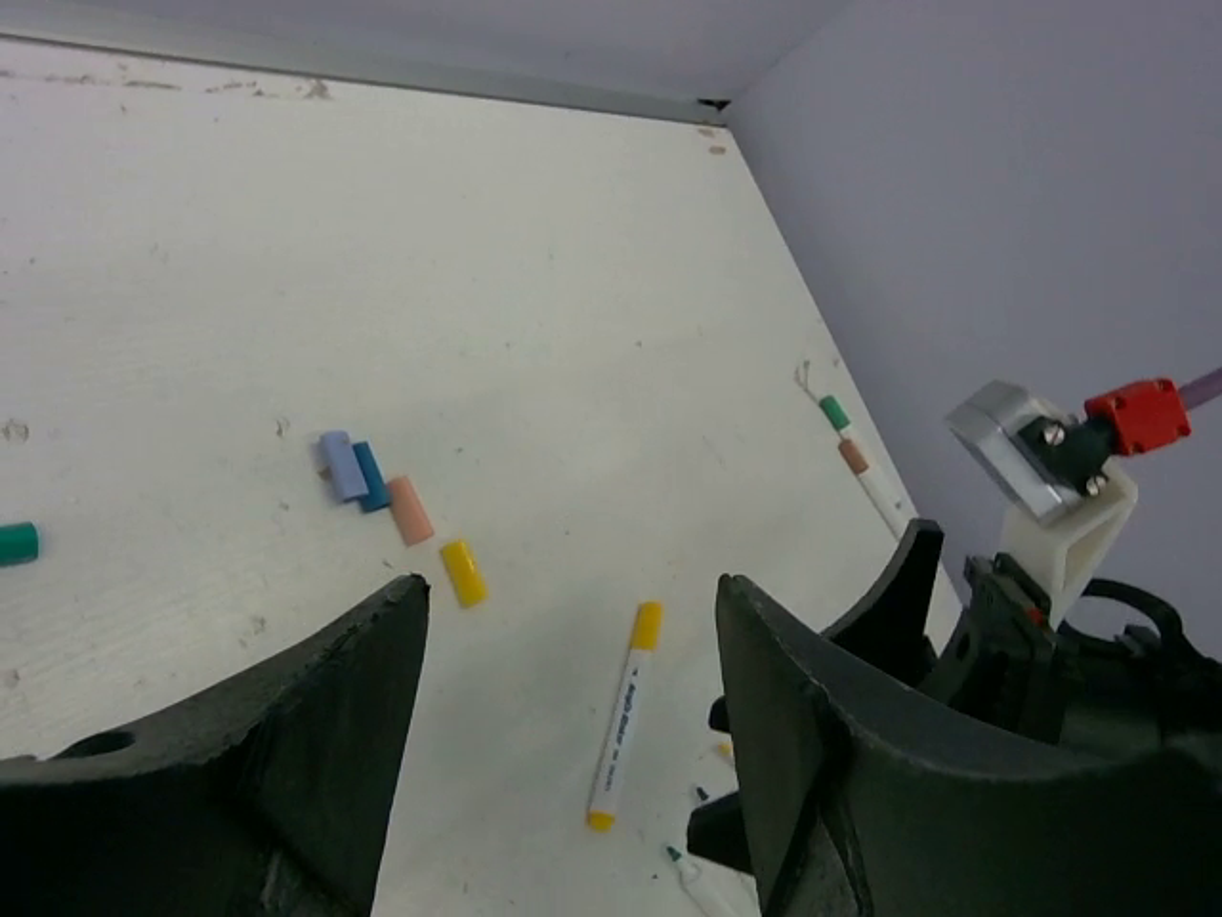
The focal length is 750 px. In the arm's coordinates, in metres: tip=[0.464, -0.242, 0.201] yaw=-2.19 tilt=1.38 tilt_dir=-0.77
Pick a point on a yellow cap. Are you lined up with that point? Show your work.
Yellow cap: at (646, 629)
Spot straight below the gripper: (276, 713)
Error right in the picture ≈ 0.188 m
Error up in the picture ≈ 0.067 m
Picture right, in the arm's axes = (cos(yaw), sin(yaw)) = (cos(-2.19), sin(-2.19)) = (-0.580, -0.814)
Picture up, in the arm's axes = (-sin(yaw), cos(yaw)) = (0.814, -0.580)
Move = error right × picture right + error up × picture up = 0.188 × (-0.580, -0.814) + 0.067 × (0.814, -0.580) = (-0.055, -0.192) m
Target = tip + move = (0.464, -0.242) + (-0.055, -0.192) = (0.409, -0.434) m
Distance to move = √((-0.055)² + (-0.192)²) = 0.200 m
Lined up (within 0.02 m)? 0.200 ≥ 0.02, so no
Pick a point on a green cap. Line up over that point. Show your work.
Green cap: at (20, 539)
Spot straight below the gripper: (276, 713)
Error right in the picture ≈ -0.093 m
Error up in the picture ≈ 0.041 m
Picture right, in the arm's axes = (cos(yaw), sin(yaw)) = (cos(-2.19), sin(-2.19)) = (-0.580, -0.814)
Picture up, in the arm's axes = (-sin(yaw), cos(yaw)) = (0.814, -0.580)
Move = error right × picture right + error up × picture up = -0.093 × (-0.580, -0.814) + 0.041 × (0.814, -0.580) = (0.087, 0.052) m
Target = tip + move = (0.464, -0.242) + (0.087, 0.052) = (0.551, -0.190) m
Distance to move = √(0.087² + 0.052²) = 0.101 m
Already lined up (within 0.02 m)? 0.101 ≥ 0.02, so no
